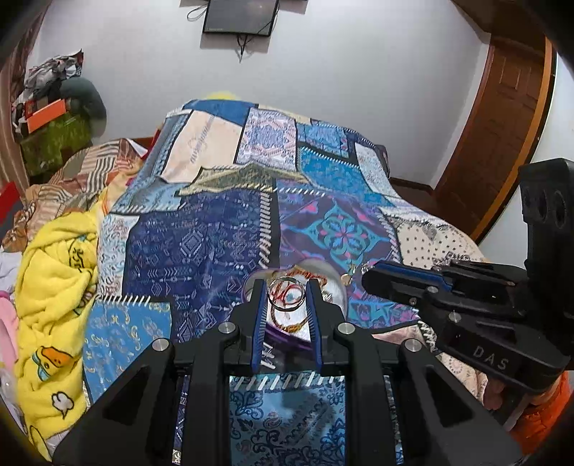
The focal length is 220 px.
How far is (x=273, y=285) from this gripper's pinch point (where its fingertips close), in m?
0.075

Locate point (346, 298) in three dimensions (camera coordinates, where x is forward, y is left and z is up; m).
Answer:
(0.196, -0.055, -0.063)

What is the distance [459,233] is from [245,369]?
520 millimetres

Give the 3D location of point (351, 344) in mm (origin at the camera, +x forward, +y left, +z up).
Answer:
(70, -23, -41)

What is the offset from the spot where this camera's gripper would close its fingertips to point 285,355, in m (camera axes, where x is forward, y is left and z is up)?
(0.044, 0.002, -0.076)

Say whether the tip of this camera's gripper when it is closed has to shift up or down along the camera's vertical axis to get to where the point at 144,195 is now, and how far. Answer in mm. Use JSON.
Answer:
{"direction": "up", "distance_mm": 96}

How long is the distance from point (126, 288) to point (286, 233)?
0.229 m

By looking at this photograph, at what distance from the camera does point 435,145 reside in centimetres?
167.2

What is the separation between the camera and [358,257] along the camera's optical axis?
290 mm

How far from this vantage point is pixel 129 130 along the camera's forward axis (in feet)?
3.724

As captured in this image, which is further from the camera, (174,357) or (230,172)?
(230,172)

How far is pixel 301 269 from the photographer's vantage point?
216 millimetres

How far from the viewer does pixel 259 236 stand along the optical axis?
0.881ft

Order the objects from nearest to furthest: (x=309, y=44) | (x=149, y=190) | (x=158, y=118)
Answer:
1. (x=149, y=190)
2. (x=309, y=44)
3. (x=158, y=118)

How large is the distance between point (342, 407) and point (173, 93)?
1.596 meters

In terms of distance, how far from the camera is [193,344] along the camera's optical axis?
2.79 inches

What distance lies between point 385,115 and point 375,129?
0.149m

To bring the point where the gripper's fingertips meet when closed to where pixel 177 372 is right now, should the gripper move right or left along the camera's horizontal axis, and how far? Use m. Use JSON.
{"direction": "left", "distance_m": 0.040}

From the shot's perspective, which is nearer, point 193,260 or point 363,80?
point 193,260

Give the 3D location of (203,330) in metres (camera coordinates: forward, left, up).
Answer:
(0.180, 0.078, -0.092)

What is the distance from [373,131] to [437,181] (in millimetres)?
1003

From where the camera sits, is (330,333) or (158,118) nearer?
(330,333)

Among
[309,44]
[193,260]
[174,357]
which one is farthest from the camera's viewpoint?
[309,44]

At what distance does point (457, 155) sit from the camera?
1581mm

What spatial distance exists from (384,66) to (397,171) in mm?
1002

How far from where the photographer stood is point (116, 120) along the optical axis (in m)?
1.044

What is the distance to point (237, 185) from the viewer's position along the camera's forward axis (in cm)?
35.3
